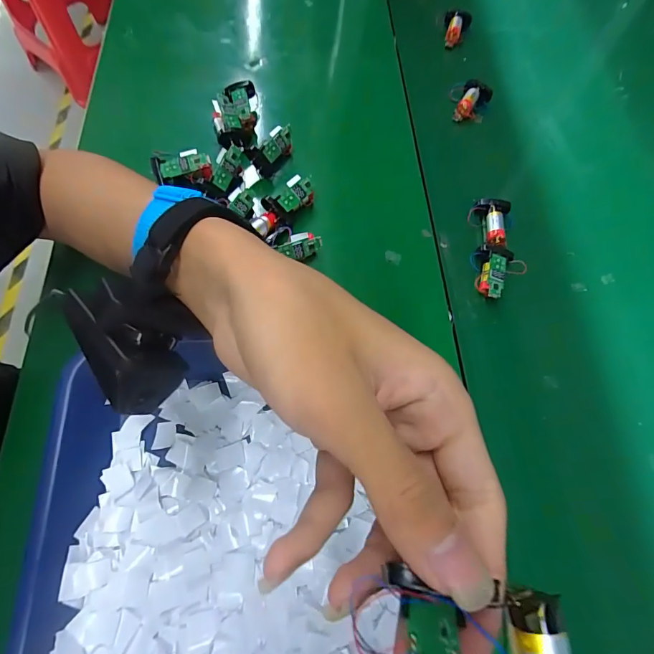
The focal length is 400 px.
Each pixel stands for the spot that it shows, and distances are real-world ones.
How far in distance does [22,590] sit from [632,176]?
0.62 meters

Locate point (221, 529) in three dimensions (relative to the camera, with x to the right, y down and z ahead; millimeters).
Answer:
(-68, 130, 256)

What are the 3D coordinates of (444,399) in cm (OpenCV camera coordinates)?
(3.9, 2.4, 13.3)

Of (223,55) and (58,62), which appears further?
(58,62)

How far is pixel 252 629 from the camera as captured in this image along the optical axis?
0.745ft

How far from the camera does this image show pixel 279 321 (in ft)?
0.42

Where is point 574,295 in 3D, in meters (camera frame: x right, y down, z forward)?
(0.226, -0.028, 0.365)

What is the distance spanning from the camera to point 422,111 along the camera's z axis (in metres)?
0.46

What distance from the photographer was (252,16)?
0.49 m

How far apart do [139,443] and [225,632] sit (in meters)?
0.13

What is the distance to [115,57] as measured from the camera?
496 mm

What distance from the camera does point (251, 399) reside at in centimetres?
29.7

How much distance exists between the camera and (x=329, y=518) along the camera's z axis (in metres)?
0.15

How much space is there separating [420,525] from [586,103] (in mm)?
566

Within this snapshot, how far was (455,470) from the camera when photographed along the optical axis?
5.38 inches

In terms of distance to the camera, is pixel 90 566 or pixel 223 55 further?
pixel 223 55

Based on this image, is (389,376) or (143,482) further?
(143,482)

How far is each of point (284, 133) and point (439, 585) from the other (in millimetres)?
377

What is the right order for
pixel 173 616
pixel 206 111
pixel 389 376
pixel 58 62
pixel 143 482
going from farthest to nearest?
pixel 58 62 → pixel 206 111 → pixel 143 482 → pixel 173 616 → pixel 389 376

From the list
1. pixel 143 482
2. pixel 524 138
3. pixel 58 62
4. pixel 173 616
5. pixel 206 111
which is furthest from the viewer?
pixel 58 62

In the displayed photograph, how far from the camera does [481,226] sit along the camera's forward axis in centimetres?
39.0

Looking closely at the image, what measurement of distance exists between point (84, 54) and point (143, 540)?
1.57m

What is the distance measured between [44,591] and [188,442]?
0.359ft
